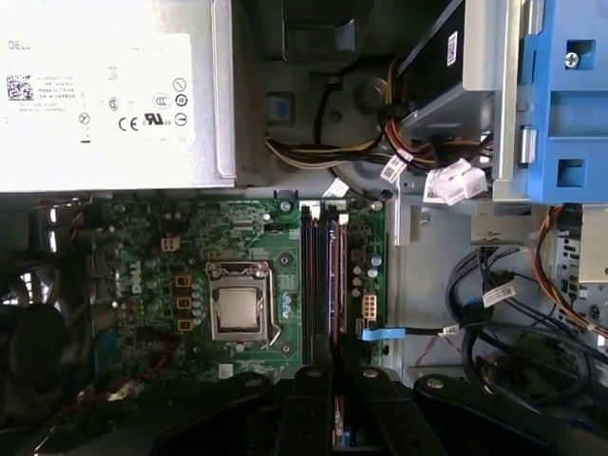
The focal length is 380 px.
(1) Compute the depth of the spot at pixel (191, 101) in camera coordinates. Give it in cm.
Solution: 15.0 cm.
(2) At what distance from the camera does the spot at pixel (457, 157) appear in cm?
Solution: 28.7 cm.
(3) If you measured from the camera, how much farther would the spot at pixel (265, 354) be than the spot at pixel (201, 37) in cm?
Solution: 16.5 cm.
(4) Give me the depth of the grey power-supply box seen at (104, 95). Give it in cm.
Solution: 15.0 cm.
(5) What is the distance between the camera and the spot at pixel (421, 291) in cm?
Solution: 32.4 cm.
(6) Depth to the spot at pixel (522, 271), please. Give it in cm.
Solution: 32.0 cm.
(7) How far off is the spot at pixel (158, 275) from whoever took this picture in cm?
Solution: 30.4 cm.
